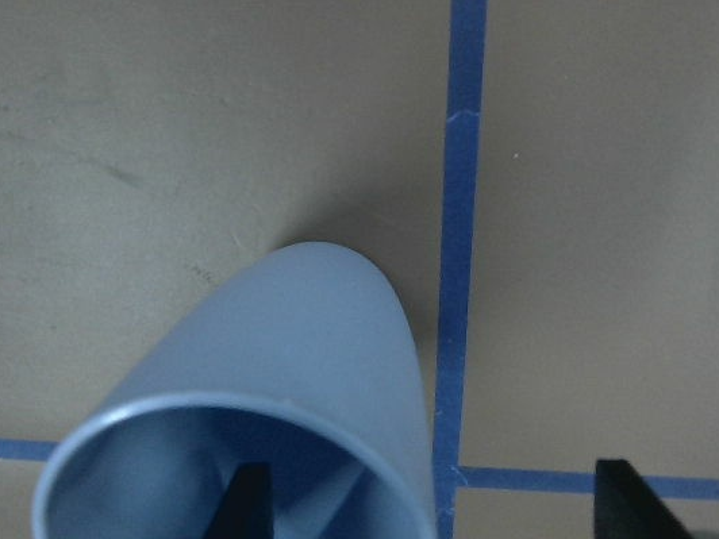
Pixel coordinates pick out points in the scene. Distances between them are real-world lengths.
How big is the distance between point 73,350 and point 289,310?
5.14 inches

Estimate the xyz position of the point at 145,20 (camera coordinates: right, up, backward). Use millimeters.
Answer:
(-62, 72, -182)

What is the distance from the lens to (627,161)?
0.181 m

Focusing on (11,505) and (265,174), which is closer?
(265,174)

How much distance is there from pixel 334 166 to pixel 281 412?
0.345 ft

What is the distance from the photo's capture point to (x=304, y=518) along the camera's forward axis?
172 mm

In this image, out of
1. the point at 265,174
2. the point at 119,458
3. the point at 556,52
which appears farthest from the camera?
the point at 265,174

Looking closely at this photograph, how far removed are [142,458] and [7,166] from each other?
113 mm

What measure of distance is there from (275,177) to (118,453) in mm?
92

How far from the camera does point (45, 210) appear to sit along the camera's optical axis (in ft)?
0.689

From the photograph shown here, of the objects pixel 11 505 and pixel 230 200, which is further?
pixel 11 505

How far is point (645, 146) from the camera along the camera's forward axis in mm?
179

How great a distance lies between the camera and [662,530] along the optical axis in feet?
0.376

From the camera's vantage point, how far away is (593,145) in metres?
0.181

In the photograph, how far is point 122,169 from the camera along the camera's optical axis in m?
0.201

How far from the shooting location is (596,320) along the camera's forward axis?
20.3 centimetres

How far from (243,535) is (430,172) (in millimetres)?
114

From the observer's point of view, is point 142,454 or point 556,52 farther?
point 556,52

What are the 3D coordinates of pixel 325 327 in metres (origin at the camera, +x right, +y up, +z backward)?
(-0.007, -0.012, -0.135)

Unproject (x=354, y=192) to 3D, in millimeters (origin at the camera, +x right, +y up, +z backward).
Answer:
(-1, 24, -195)

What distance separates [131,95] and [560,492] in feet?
0.668

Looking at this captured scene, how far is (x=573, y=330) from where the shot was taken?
20.6 centimetres

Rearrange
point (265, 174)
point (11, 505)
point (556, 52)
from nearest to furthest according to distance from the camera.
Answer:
point (556, 52) → point (265, 174) → point (11, 505)
